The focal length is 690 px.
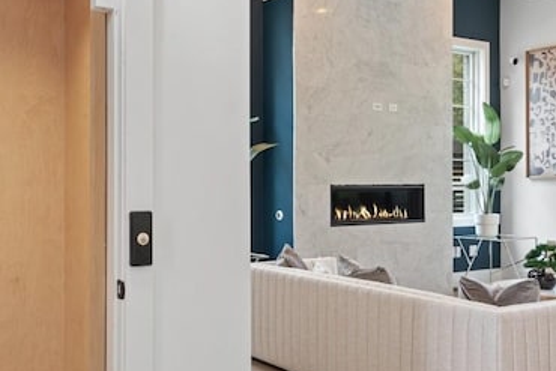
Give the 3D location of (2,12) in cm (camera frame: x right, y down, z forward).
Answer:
(-106, -66, 257)

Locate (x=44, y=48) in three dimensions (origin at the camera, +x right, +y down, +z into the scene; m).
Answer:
(-0.92, -0.54, 2.66)

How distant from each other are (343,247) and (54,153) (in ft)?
14.2

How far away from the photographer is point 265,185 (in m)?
6.70

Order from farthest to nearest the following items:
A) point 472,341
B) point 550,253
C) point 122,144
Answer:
point 550,253
point 472,341
point 122,144

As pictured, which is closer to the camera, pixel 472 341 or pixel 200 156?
pixel 200 156

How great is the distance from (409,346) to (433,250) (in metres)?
4.01

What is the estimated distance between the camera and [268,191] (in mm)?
6672

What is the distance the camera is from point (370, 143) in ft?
22.5

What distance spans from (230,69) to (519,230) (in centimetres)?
748

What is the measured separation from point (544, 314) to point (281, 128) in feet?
11.8

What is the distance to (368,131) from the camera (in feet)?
22.5

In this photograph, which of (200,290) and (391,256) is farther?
(391,256)

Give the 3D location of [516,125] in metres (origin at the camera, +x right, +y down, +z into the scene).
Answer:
(2.82, -0.72, 8.63)

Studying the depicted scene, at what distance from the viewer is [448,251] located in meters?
7.54

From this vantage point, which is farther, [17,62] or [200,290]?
[17,62]

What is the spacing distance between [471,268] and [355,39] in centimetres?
319

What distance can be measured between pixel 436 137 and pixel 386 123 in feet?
2.36

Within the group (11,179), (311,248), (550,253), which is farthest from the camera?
(311,248)

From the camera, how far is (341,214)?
6748 mm

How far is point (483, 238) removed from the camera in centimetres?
822

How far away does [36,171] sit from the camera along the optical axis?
266cm

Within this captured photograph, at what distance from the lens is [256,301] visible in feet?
15.1
